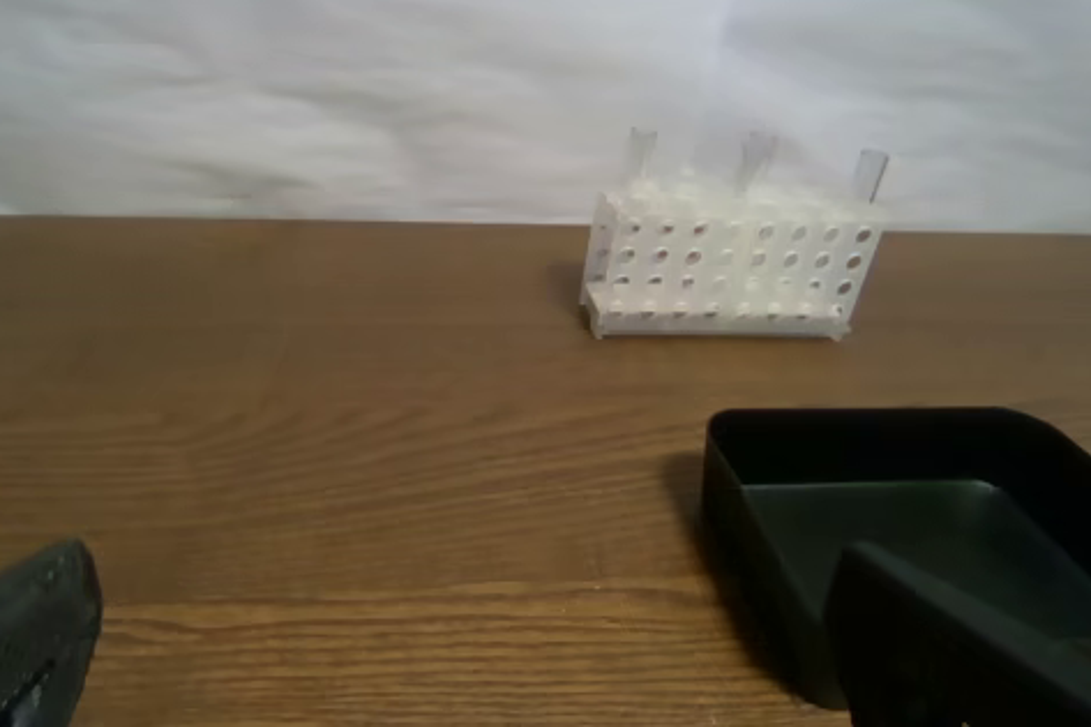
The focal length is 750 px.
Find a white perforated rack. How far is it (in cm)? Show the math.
Pixel: (736, 257)
Endpoints: (592, 233), (880, 239)
Size in pixels = sqrt((880 - 592)^2 + (239 - 233)^2) = 288 px
Actual size ≈ 18.2 cm
Depth = focal length * actual size / size in pixels = 750 * 18.2 / 288 = 47.4 cm
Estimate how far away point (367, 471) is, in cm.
36.6
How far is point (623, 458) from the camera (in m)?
0.39
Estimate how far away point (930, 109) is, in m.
0.63
